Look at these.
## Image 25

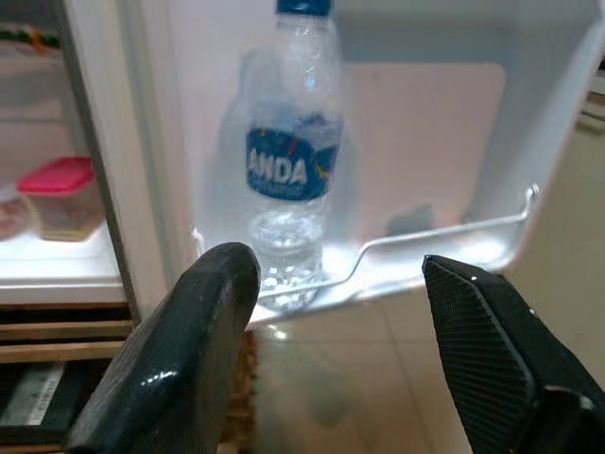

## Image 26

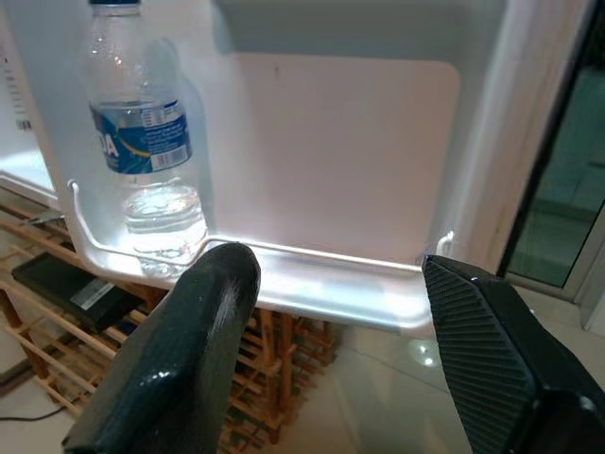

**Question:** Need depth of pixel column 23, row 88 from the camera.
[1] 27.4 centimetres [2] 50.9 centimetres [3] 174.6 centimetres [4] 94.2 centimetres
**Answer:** [1]

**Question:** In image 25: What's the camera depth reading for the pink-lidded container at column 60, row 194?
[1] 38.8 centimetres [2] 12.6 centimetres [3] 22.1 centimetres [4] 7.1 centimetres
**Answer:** [1]

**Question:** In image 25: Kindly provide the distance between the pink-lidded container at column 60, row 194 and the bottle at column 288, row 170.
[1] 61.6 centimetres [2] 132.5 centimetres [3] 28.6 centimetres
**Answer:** [3]

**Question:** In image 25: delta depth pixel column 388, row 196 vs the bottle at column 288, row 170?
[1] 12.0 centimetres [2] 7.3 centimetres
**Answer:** [1]

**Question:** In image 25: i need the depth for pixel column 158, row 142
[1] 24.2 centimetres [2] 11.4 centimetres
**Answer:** [1]

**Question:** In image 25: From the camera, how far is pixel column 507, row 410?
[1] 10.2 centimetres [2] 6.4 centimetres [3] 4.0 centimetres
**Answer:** [2]

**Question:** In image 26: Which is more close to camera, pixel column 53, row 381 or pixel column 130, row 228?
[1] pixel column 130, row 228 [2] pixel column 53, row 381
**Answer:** [1]

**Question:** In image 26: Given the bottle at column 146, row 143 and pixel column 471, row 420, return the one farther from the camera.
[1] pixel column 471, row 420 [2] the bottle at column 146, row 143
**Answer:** [2]

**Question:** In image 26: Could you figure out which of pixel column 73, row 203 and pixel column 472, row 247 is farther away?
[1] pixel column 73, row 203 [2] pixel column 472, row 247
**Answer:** [1]

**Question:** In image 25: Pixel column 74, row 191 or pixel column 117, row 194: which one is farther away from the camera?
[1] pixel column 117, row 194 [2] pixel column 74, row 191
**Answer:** [2]

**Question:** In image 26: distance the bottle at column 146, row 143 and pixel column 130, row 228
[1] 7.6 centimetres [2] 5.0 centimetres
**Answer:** [1]

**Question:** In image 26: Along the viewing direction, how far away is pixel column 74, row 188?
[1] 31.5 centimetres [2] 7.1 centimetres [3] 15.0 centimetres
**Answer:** [1]

